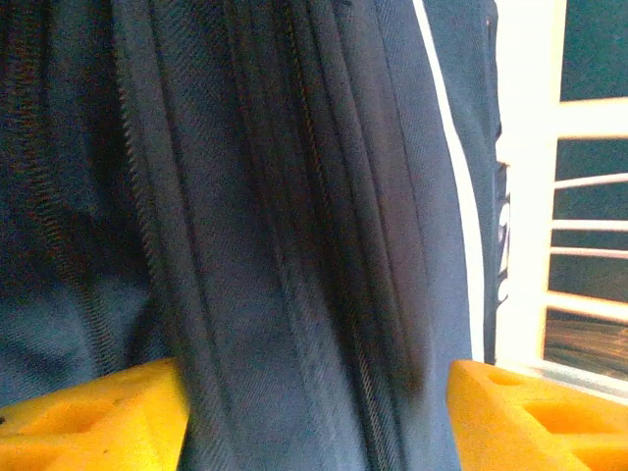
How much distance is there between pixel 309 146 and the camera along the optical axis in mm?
81

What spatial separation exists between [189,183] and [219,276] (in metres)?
0.019

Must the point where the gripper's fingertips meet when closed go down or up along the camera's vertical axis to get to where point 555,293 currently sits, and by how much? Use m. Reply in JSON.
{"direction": "down", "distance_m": 0.058}

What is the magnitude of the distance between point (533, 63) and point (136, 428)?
459 millimetres

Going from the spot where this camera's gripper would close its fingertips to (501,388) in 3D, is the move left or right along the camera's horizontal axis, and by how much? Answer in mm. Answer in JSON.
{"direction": "right", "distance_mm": 35}

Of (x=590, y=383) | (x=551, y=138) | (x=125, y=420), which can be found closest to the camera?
(x=125, y=420)

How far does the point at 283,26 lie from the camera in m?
0.077

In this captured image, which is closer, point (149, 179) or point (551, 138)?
point (149, 179)

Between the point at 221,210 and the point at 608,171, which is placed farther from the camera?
the point at 608,171

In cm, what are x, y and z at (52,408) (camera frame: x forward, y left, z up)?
(6.8, 4.6, -3.0)

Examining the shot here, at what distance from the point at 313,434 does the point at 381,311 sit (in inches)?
1.22

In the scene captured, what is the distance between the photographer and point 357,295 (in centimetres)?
9.0

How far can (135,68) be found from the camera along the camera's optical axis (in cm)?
7.0

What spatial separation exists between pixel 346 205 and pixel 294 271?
1.8cm

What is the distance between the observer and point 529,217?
0.535 metres

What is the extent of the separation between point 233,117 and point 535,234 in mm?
585

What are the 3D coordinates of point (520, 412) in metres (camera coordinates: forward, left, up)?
(0.066, -0.036, -0.030)

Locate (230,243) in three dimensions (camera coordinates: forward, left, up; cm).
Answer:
(7.7, 1.6, -0.1)

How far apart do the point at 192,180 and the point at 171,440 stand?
0.056 m

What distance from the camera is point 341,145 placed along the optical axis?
81mm

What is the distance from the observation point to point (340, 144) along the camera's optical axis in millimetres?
81

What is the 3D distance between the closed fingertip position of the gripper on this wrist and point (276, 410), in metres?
0.015

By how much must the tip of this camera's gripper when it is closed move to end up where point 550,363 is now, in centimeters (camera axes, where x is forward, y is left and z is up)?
(70.4, -49.5, -22.7)

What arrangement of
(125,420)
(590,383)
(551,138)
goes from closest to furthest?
(125,420)
(551,138)
(590,383)

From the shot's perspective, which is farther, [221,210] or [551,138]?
[551,138]

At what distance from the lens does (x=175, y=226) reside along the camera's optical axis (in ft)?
0.235

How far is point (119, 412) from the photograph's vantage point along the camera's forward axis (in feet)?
0.218
